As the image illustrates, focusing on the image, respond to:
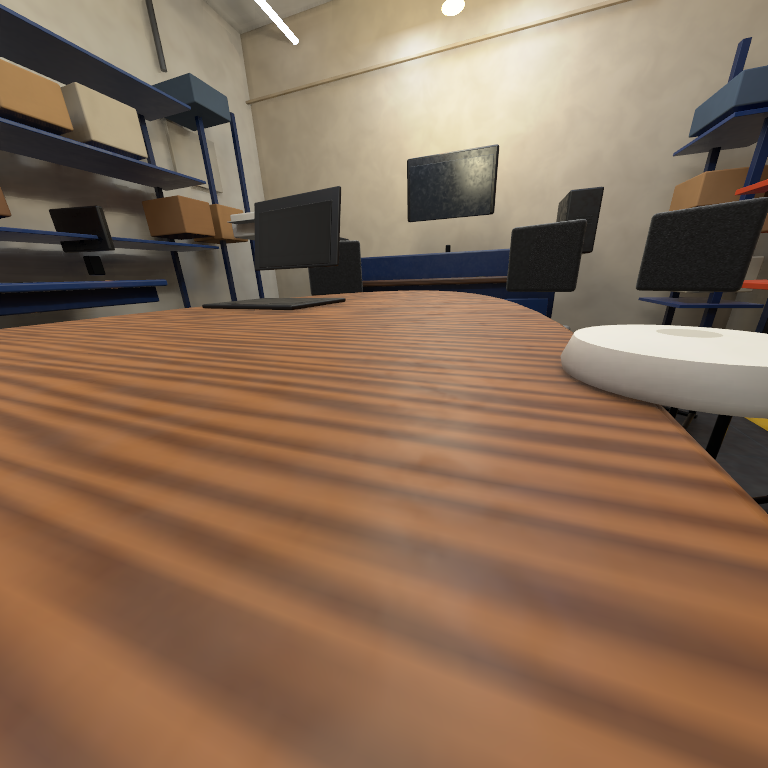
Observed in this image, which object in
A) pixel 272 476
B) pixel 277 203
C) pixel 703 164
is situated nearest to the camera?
pixel 272 476

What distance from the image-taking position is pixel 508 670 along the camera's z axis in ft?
0.22

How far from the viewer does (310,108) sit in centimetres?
406.6

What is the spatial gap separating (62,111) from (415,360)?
330.9cm

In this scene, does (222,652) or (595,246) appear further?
(595,246)

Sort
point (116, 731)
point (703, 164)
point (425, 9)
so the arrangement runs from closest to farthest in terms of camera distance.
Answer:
point (116, 731)
point (703, 164)
point (425, 9)

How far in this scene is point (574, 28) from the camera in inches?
119.74

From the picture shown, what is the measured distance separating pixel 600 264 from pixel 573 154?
1.25 meters

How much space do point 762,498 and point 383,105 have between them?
4943 millimetres

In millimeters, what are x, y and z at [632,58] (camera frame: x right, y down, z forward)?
(2456, -3217, 2981)

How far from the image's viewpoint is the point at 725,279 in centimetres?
152.5

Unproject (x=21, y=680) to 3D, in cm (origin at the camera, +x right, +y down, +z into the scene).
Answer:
(-8.2, 6.7, 6.8)

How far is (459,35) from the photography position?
3339 mm

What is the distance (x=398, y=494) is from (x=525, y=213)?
4482 mm

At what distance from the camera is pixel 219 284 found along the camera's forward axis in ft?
13.28

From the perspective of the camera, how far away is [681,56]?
2876 millimetres

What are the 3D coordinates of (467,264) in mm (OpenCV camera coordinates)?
(781, -1118, 2823)

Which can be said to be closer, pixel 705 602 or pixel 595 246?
pixel 705 602

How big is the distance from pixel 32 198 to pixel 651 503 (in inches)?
155.34

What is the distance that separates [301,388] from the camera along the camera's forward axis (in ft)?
0.80

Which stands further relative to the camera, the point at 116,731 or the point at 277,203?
the point at 277,203

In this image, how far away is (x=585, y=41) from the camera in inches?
119.93

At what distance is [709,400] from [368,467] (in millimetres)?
196
